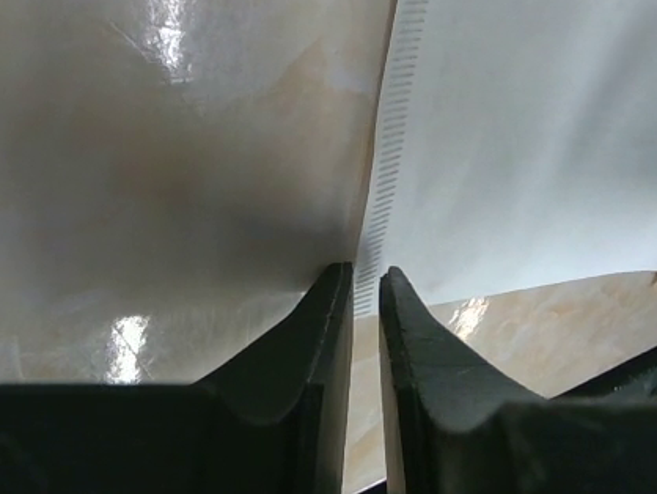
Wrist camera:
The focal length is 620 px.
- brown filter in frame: No.
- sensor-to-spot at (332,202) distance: 135mm.
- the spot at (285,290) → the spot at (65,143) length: 63mm.
